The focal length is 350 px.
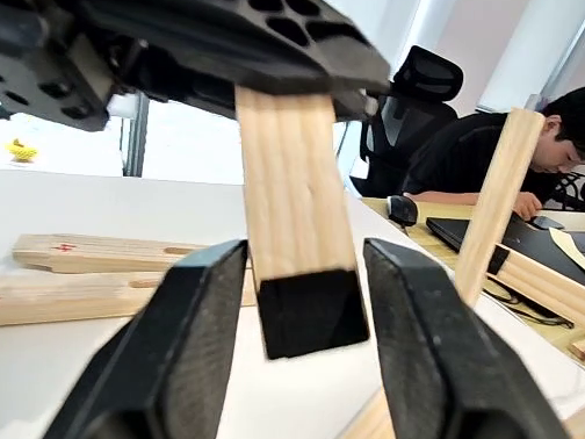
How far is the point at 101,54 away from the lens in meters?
0.098

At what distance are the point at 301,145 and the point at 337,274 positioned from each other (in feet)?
0.119

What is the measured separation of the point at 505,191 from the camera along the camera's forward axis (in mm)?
252

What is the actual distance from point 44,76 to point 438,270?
0.329 feet

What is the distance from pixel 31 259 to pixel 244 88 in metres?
0.290

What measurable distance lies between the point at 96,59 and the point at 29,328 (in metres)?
0.248

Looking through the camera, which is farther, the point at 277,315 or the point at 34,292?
the point at 34,292

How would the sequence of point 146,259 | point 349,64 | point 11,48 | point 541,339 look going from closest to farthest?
point 11,48, point 349,64, point 146,259, point 541,339

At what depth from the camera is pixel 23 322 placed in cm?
25.8

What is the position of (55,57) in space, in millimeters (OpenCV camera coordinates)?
(-54, -37, 84)

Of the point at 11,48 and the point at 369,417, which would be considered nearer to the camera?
the point at 11,48

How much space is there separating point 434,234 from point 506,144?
435 millimetres

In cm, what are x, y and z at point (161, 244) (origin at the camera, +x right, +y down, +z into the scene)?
(-13.0, 2.5, 35.6)

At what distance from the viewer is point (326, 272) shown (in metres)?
0.093

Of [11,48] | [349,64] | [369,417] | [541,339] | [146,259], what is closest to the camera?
[11,48]

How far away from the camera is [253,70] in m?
0.089

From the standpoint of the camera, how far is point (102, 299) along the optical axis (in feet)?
0.907

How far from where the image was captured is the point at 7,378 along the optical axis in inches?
8.93

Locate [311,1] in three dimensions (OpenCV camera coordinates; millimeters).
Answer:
(5, -59, 97)

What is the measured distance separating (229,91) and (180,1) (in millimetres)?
27

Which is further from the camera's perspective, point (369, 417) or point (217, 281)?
point (369, 417)

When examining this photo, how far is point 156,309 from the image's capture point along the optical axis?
0.066 metres

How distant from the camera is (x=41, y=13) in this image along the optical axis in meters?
0.080
